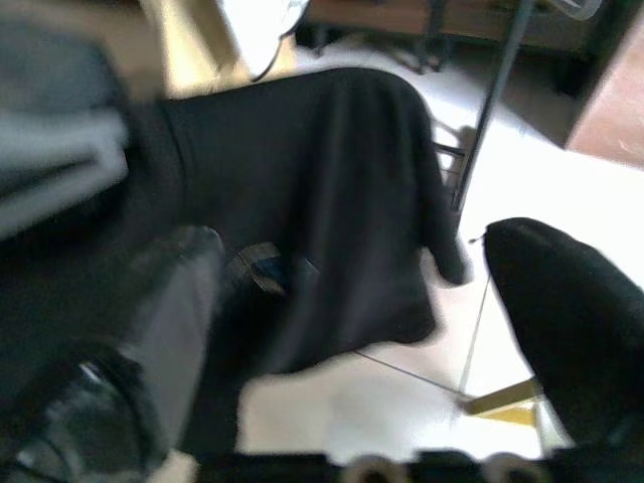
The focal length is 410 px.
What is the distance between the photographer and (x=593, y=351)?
6.6 centimetres

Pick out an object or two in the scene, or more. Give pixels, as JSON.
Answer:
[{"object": "black cloth", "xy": [311, 201]}]

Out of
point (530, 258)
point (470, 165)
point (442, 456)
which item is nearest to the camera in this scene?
point (442, 456)

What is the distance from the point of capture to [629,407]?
61 mm

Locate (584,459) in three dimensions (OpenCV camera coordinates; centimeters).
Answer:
(3.8, 3.3, 5.8)

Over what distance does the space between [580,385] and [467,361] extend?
2.535 feet

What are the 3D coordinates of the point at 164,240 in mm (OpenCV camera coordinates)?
(-33, 1, 84)

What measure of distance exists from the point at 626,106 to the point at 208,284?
1.080 metres

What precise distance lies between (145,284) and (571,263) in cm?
7.6

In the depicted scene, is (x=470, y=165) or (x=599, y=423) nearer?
(x=599, y=423)

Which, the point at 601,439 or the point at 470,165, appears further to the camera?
the point at 470,165

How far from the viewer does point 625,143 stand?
35.90 inches

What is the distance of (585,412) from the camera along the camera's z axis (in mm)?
70

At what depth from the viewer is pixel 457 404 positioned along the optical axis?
2.421 feet

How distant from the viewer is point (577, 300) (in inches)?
2.77

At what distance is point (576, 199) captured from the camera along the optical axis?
2.992 feet

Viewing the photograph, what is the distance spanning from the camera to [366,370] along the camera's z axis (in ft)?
2.599

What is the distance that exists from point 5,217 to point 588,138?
1130 mm
